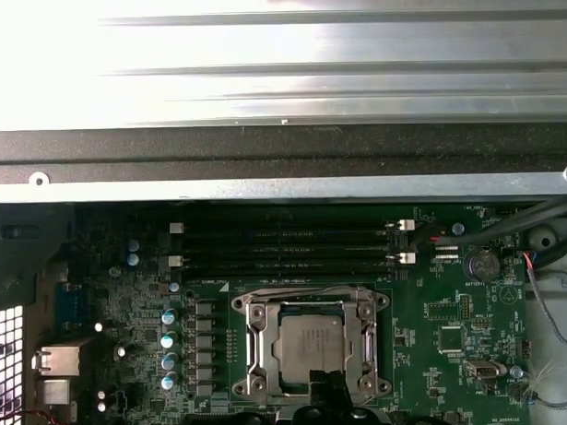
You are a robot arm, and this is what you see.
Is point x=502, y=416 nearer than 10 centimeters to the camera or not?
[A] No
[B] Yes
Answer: A
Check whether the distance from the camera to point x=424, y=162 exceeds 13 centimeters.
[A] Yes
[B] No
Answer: B
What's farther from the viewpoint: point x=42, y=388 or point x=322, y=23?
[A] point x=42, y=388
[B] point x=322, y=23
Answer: B
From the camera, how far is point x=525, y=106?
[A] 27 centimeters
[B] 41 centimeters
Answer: A
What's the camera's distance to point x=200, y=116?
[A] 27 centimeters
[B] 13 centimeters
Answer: A
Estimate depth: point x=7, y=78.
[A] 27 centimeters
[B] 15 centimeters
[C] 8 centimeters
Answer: A
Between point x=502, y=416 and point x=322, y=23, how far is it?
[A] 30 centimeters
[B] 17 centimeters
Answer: A
